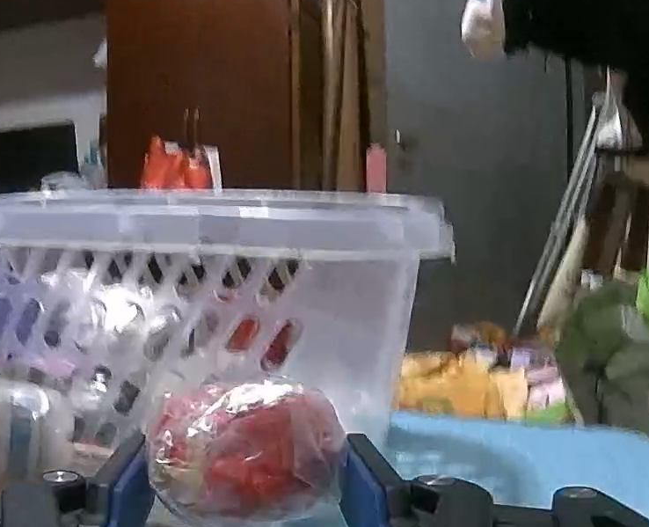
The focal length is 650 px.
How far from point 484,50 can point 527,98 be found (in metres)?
1.517

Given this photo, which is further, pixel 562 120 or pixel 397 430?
pixel 562 120

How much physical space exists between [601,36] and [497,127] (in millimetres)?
1510

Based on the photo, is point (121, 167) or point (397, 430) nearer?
point (397, 430)

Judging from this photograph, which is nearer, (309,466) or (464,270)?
(309,466)

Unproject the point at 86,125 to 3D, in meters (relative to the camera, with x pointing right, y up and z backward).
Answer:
(-1.162, 0.696, -3.051)

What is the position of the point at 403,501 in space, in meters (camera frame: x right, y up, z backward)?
(0.013, -0.038, -0.099)

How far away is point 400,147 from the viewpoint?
8.807ft

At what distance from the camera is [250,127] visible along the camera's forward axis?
2447mm

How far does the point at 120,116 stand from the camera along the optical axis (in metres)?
2.536

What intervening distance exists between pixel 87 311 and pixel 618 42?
3.836 feet

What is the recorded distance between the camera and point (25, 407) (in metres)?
0.219

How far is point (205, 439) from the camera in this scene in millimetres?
118

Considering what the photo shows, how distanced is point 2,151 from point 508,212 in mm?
2403

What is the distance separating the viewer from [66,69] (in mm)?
3045

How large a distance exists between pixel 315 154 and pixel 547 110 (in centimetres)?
99.0

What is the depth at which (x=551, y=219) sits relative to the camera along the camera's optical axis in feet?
8.588

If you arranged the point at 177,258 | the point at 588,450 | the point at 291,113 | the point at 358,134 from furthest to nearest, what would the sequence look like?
the point at 358,134 > the point at 291,113 > the point at 588,450 > the point at 177,258

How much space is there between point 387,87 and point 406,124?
174 mm

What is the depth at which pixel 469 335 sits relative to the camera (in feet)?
5.626

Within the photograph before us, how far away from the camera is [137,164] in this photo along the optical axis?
254.9 centimetres

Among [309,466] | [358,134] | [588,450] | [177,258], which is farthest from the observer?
[358,134]

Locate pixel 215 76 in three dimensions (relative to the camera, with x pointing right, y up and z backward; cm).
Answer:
(-40.8, 72.5, -244.8)
